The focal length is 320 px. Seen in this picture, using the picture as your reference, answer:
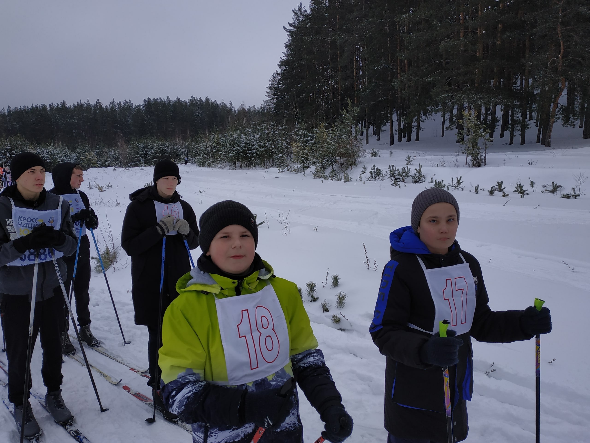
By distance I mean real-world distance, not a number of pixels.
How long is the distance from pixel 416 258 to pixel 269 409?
1073 millimetres

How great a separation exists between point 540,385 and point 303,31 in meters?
31.6

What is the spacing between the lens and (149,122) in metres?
73.2

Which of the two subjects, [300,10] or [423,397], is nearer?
[423,397]

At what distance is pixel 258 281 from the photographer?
1582 millimetres

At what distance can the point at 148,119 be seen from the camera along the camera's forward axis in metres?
73.5

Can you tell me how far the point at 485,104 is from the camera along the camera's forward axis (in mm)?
15914

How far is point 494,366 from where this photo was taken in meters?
3.10

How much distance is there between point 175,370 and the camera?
1281 mm

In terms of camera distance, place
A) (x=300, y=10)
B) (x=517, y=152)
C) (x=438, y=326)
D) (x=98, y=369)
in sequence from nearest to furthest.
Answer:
1. (x=438, y=326)
2. (x=98, y=369)
3. (x=517, y=152)
4. (x=300, y=10)

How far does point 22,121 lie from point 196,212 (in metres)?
82.2

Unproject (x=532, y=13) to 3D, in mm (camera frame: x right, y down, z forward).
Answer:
(11093, -9725, 14977)

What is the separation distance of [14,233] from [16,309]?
2.02 feet

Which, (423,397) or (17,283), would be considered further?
(17,283)

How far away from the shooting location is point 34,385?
3.14 metres

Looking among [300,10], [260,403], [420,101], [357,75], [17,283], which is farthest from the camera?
[300,10]

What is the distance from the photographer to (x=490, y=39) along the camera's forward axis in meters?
16.0

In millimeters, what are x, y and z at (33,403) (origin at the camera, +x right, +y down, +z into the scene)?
(-2381, 1658, 2922)

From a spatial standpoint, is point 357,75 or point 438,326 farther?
point 357,75

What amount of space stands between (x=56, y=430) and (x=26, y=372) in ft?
1.88

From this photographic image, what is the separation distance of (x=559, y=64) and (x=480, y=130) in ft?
21.1

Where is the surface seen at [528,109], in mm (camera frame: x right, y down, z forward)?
(13708, -6560, 18781)

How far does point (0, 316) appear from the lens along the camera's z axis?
273cm
